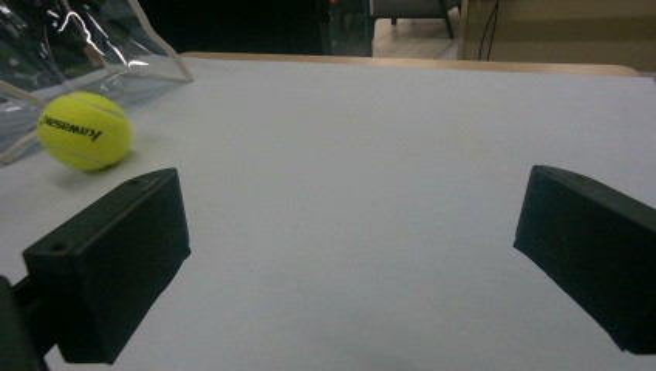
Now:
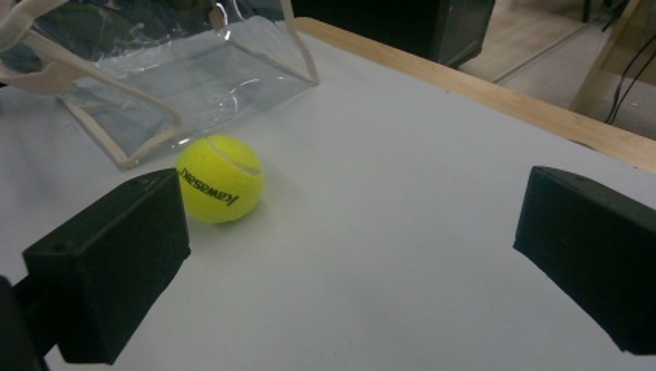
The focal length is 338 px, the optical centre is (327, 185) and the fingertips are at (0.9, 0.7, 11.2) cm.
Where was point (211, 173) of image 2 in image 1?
[70, 113]
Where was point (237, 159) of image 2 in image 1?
[94, 103]
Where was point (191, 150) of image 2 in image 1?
[50, 104]
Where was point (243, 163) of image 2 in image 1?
[101, 105]
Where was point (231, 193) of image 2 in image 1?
[93, 129]
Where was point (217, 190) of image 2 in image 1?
[78, 126]
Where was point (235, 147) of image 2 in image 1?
[92, 97]
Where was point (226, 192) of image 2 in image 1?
[88, 127]
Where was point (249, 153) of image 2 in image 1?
[107, 101]
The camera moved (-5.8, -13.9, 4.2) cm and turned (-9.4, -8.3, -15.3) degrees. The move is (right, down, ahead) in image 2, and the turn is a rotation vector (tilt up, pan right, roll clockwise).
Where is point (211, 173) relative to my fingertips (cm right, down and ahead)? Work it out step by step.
Same point in image 1: (70, 113)
Lens distortion: small
Corrected for the turn = (70, 113) rotated by (9.4, 8.3, 15.3) degrees = (160, 4)
Parallax in y = 4 − 173 = -169 px
Pixels from centre = 4 − 185 = -181 px
Depth = (focal length × move down − pixels from centre × move ahead) ÷ parallax = (338 × (-13.9) − (-181) × 4.2) ÷ (-169) = (-4698.2 − (-760.2)) ÷ (-169) = -3938 ÷ (-169) = 23.3 cm
Right of the camera = (x − centre x) × depth ÷ focal length = (211 − 327) × 23.3 ÷ 338 = -8.0 cm
Down from the camera = (y − centre y) × depth ÷ focal length = (173 − 185) × 23.3 ÷ 338 = -0.8 cm
From the fingertips = (right, down, depth) − fingertips = (-8.0, -0.8, 23.3) − (0.9, 0.7, 11.2) = (-8.9, -1.5, 12.1) cm
Between the fingers? no
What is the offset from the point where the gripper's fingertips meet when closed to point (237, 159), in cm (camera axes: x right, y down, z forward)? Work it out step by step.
Same point in image 1: (94, 103)
Lens distortion: small
Corrected for the turn = (94, 103) rotated by (9.4, 8.3, 15.3) degrees = (183, -2)
Parallax in y = -2 − 159 = -161 px
Pixels from centre = -2 − 185 = -187 px
Depth = (focal length × move down − pixels from centre × move ahead) ÷ parallax = (338 × (-13.9) − (-187) × 4.2) ÷ (-161) = (-4698.2 − (-785.4)) ÷ (-161) = -3912.8 ÷ (-161) = 24.3 cm
Right of the camera = (x − centre x) × depth ÷ focal length = (237 − 327) × 24.3 ÷ 338 = -6.5 cm
Down from the camera = (y − centre y) × depth ÷ focal length = (159 − 185) × 24.3 ÷ 338 = -1.9 cm
From the fingertips = (right, down, depth) − fingertips = (-6.5, -1.9, 24.3) − (0.9, 0.7, 11.2) = (-7.4, -2.6, 13.1) cm
Between the fingers? no
